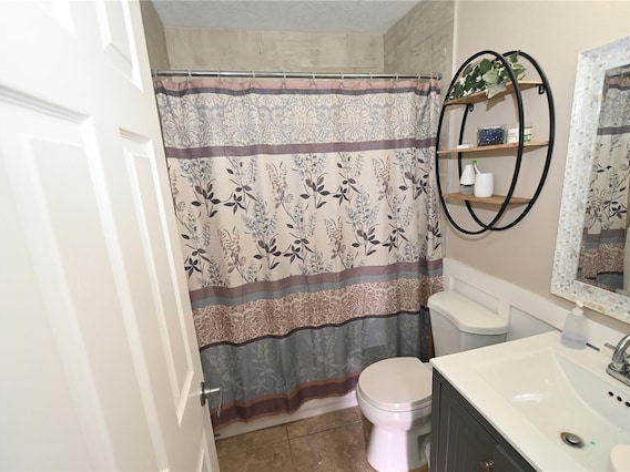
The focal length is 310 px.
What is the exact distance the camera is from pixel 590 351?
3.49 ft

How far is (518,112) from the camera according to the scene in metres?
1.24

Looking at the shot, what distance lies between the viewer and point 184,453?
2.28 feet

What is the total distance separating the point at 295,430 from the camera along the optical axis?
193cm

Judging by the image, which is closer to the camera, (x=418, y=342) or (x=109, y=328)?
(x=109, y=328)

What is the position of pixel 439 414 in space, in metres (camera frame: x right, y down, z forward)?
(0.46, 0.65, 1.10)

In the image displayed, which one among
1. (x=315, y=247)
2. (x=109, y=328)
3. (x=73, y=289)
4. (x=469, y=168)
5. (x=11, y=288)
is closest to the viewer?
(x=11, y=288)

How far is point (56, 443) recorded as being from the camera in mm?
319

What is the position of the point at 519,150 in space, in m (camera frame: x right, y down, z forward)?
(0.83, -0.35, 1.21)

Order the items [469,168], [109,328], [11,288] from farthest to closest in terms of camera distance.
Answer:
[469,168]
[109,328]
[11,288]

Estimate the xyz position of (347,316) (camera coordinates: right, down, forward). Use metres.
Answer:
(0.21, 0.50, 1.90)

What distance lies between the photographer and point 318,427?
6.38ft

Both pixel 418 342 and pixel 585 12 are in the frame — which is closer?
pixel 585 12

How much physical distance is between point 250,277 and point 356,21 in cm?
182

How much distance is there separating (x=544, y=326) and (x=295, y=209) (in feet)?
4.18

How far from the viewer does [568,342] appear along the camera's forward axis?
3.63 ft

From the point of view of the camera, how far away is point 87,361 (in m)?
0.37

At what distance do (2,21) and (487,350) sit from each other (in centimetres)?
140

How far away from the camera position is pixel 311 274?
70.4 inches

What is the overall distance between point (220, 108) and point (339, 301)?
4.06ft

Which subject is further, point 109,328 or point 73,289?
point 109,328

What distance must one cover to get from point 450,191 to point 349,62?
4.32 feet

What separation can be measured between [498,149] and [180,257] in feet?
4.42
